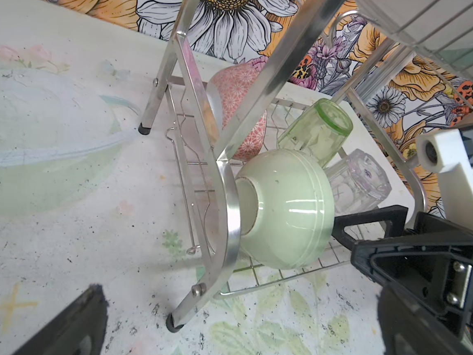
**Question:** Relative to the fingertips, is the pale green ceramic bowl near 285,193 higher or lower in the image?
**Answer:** higher

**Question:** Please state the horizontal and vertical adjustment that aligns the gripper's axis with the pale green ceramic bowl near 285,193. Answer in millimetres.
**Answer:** 38 millimetres right, then 56 millimetres down

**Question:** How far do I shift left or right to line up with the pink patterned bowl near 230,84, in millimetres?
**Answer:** 11 millimetres left

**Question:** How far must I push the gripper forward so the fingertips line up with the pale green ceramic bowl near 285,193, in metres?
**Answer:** 0.136 metres

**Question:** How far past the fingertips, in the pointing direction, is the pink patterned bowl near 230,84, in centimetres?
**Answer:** 24.1 centimetres

